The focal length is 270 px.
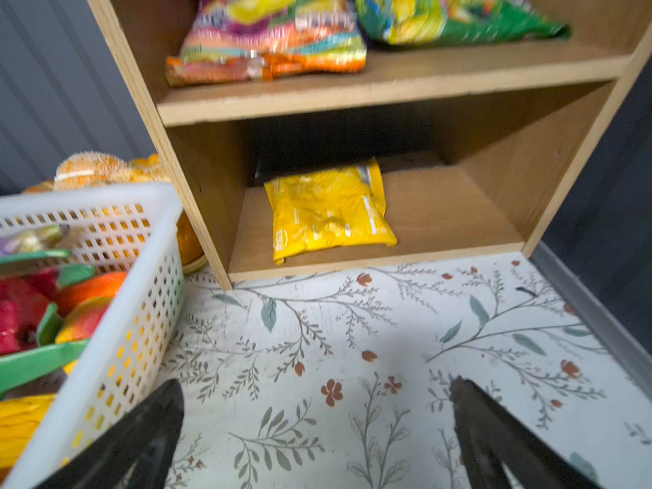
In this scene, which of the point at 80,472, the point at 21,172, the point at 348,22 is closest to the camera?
the point at 80,472

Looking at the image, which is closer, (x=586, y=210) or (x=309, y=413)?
(x=309, y=413)

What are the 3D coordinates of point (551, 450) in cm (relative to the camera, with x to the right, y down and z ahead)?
(5.1, 4.4, 6.4)

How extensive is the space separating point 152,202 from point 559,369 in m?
0.348

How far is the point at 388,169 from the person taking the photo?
1.291ft

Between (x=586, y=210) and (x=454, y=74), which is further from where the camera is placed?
(x=586, y=210)

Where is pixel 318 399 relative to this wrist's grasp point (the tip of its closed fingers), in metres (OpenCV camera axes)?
(-0.003, 0.059, 0.111)

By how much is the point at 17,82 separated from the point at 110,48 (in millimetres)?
390

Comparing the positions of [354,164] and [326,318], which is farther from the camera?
[354,164]

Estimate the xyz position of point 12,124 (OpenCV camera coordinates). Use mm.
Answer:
(-468, -167, 392)

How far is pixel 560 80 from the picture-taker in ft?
0.599

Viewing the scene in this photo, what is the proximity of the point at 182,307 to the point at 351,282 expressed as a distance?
172 mm

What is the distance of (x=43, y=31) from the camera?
329mm

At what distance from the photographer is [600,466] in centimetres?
17.0

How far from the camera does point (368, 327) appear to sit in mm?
242

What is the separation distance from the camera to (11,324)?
0.605 ft

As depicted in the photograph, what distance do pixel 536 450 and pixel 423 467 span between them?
0.141m

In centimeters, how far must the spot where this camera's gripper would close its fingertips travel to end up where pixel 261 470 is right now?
12.9

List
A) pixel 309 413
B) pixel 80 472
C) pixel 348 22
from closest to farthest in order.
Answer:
pixel 80 472 < pixel 348 22 < pixel 309 413

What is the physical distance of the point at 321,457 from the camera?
182mm

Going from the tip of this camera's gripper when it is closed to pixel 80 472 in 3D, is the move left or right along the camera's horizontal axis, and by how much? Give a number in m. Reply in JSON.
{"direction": "left", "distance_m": 0.050}

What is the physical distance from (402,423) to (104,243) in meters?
0.295

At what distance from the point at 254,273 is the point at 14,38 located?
1.392 ft

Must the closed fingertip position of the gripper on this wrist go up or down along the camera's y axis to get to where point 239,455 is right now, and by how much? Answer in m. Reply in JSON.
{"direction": "down", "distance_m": 0.085}

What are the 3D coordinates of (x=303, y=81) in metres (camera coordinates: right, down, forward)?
(-0.016, -0.103, 0.182)

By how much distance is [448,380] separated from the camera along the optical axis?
0.682ft

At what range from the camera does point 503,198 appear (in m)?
0.306
